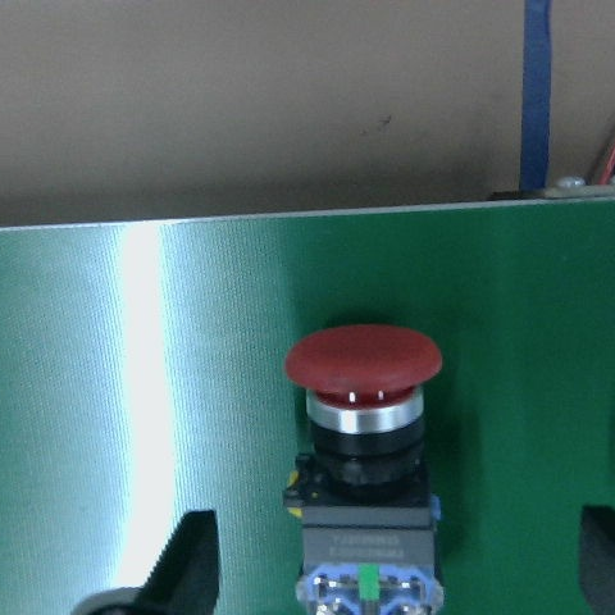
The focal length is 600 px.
distance camera the red button
Answer: 5.6 inches
How long is the red button, measured along its longest visible side?
Answer: 1.5 inches
